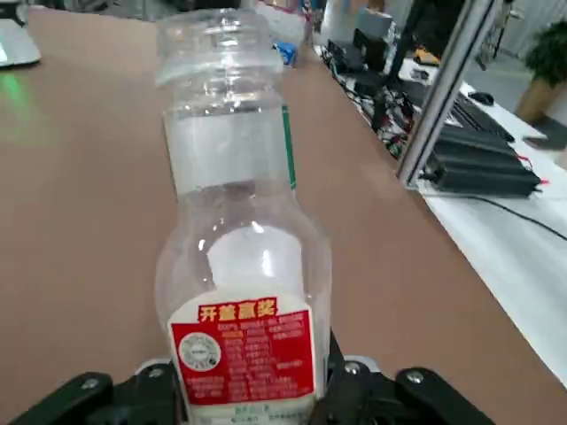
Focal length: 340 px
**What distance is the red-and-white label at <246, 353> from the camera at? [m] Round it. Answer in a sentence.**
The estimated depth of the red-and-white label at <246, 353> from the camera is 0.10 m.

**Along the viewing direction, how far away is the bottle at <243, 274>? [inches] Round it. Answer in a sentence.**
Measured from the camera, the bottle at <243, 274> is 4 in away.

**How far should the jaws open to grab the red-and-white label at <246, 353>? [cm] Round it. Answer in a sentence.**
The width across the red-and-white label at <246, 353> works out to 4 cm.

